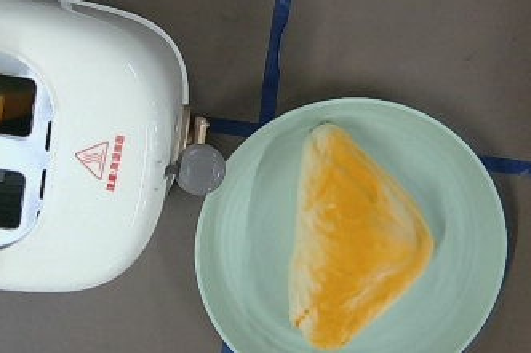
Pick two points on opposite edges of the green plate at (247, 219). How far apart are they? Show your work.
Actual size ≈ 19.6 cm
Opposite edges: (195, 249), (506, 249)
Size in pixels = 506 - 195 = 311 px
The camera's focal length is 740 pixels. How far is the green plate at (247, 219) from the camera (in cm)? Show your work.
Distance = focal length · actual size / size in pixels = 740 · 19.6 / 311 = 46.6 cm
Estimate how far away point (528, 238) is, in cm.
49.5
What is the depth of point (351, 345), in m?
0.493
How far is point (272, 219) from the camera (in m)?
0.485
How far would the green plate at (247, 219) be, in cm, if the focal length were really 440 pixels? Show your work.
Distance = focal length · actual size / size in pixels = 440 · 19.6 / 311 = 27.7 cm
